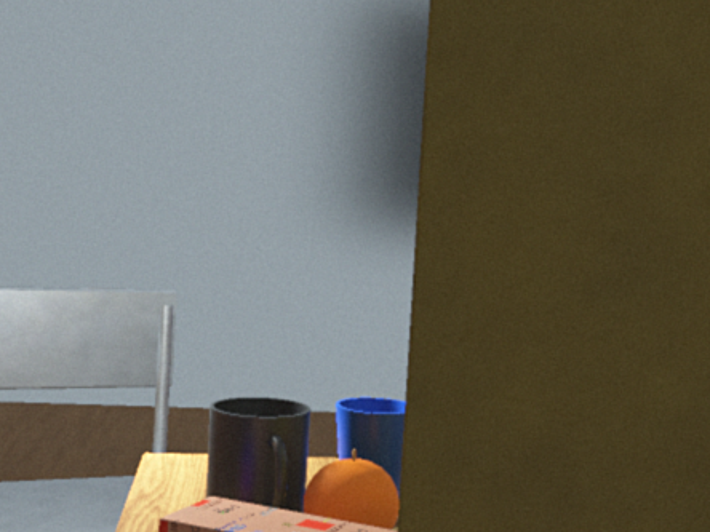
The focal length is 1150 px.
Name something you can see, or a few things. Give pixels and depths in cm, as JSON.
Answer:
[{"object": "mug", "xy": [258, 451], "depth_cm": 101.1}]

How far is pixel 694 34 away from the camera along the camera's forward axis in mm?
438

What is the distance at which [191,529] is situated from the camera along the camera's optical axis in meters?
0.76

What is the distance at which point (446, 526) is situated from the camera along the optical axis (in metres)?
0.48

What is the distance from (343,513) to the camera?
3.159 feet

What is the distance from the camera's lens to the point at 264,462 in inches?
39.86

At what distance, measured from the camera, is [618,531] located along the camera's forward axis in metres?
0.46

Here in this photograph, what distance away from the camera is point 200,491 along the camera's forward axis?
115.9cm

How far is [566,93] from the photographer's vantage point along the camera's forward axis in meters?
0.45

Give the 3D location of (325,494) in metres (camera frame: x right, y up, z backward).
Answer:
(-0.025, -0.192, -0.972)
